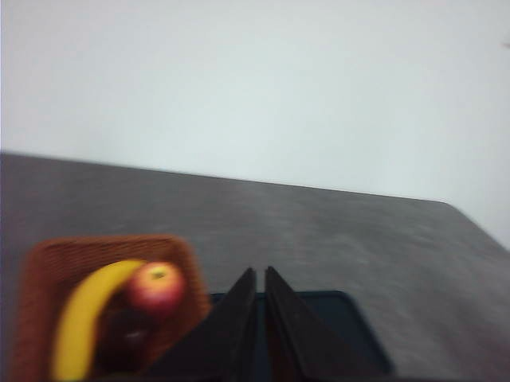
[request] The basket at x=48, y=263 is on the left or the right of the end effector?
a) left b) right
[reply] a)
[request] How far is the basket at x=48, y=263 beyond where the jaws currently end, along the gripper axis?
a) 0.27 m b) 0.18 m
[reply] a)
